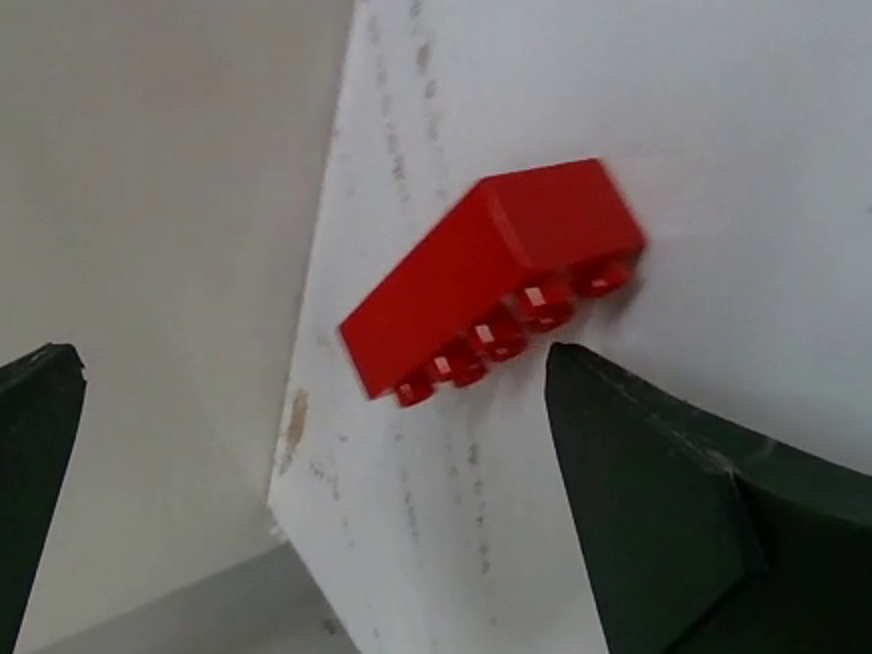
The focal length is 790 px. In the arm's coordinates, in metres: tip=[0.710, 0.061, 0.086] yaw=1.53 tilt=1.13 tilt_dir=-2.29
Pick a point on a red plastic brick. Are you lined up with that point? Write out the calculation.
Red plastic brick: pixel (543, 237)
Where the gripper would land if lowered vertically: (407, 338)
Gap right in the image ≈ 0.029 m
Gap up in the image ≈ 0.027 m
Image right, in the arm's axes = (cos(yaw), sin(yaw)) = (cos(1.53), sin(1.53)) = (0.041, 0.999)
Image up, in the arm's axes = (-sin(yaw), cos(yaw)) = (-0.999, 0.041)
Move = gap right * image right + gap up * image up = 0.029 * (0.041, 0.999) + 0.027 * (-0.999, 0.041) = (-0.026, 0.030) m
Target = tip + move = (0.710, 0.061) + (-0.026, 0.030) = (0.684, 0.091) m
Length of the move = sqrt((-0.026)^2 + 0.030^2) = 0.040 m
Lined up (within 0.02 m)? 0.040 >= 0.02, so no
